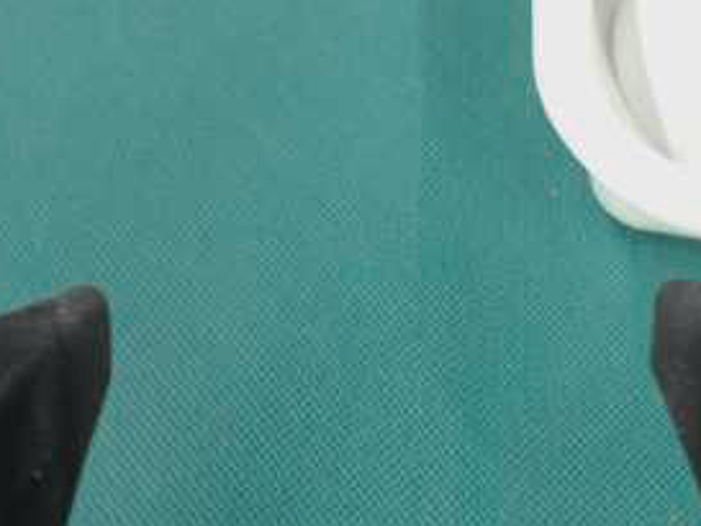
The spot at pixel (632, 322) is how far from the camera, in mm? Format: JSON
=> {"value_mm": 318}
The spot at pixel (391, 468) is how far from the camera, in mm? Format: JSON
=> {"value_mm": 291}
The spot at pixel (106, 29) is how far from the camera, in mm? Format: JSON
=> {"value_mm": 328}
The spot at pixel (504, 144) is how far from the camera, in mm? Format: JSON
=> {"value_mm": 334}
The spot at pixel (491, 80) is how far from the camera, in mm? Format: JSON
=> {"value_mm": 342}
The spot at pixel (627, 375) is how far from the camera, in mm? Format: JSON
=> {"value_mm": 312}
